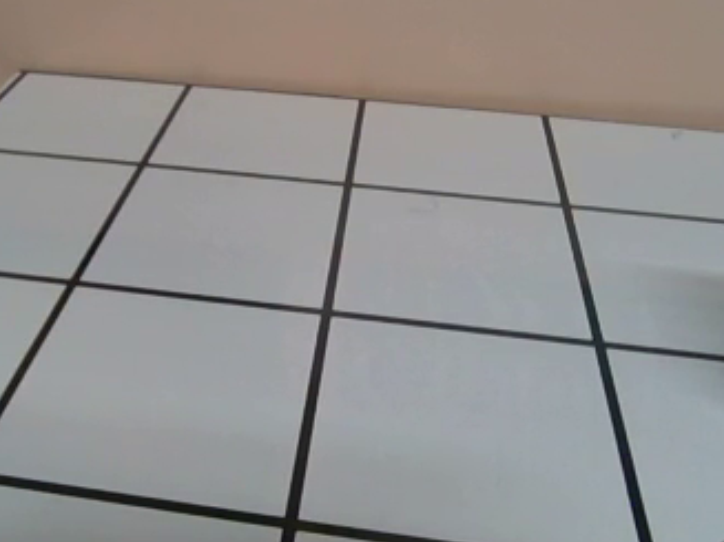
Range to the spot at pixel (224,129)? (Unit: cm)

It's about 45.3 cm away.

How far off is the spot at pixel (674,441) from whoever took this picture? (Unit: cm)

About 29.1 cm from the camera.

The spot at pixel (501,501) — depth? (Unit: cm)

Close to 26.3 cm.

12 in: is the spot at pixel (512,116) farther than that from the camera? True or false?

true

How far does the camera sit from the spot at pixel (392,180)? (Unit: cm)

It's 42.1 cm away.

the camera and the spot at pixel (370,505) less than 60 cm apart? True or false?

true

